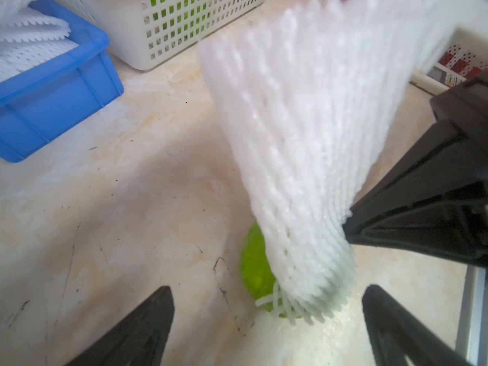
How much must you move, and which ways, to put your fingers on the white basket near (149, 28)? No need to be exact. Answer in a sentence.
In the end effector's own frame, reaching the white basket near (149, 28) takes a move of 5 in left, 5 in up and 8 in forward.
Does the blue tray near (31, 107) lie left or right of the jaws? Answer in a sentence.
Measured against the claw, the blue tray lies left.
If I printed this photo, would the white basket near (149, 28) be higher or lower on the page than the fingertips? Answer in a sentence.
In the photo, the white basket near (149, 28) appears higher than the fingertips.
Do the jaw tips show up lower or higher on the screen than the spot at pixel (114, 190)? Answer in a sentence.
In the picture, the jaw tips appear lower than the spot at pixel (114, 190).
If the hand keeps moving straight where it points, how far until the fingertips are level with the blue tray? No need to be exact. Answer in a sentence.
For the fingertips to be even with the blue tray, the arm must advance 4 in.
